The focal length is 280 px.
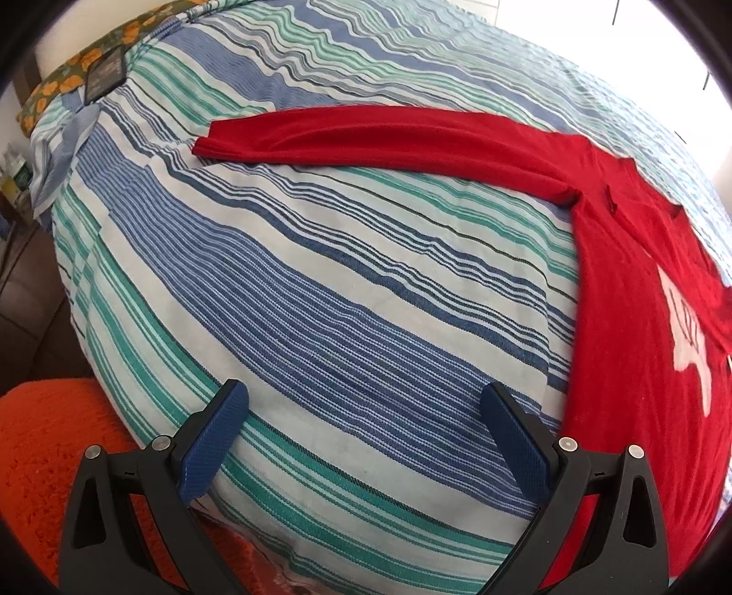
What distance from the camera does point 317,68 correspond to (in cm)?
27.5

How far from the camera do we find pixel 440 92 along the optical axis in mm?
258

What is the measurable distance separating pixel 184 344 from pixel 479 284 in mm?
157

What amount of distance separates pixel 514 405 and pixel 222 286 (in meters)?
0.146

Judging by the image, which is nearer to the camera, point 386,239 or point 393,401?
point 393,401

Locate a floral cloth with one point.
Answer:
[69,78]

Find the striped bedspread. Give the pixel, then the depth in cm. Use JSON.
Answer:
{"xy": [320, 298], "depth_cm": 13.7}

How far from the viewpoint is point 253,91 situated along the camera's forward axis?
24.8cm

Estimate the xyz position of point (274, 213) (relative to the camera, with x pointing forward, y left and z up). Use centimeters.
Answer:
(16.2, 5.6, 5.3)

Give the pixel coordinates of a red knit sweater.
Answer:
(632, 320)

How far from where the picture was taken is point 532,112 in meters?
0.262

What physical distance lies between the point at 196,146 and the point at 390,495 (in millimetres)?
284

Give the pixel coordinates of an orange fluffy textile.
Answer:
(45, 457)

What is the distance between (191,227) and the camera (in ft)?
0.517

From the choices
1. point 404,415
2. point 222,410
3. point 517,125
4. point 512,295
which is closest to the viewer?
point 222,410

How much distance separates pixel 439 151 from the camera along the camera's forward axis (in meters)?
0.194

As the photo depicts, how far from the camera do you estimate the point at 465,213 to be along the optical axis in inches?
6.68

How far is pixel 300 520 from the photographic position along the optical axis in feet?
0.274

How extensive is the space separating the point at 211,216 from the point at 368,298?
0.122 m

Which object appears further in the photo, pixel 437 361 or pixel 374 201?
pixel 374 201

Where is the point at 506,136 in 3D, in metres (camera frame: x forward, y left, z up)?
(0.211, -0.137, 0.157)
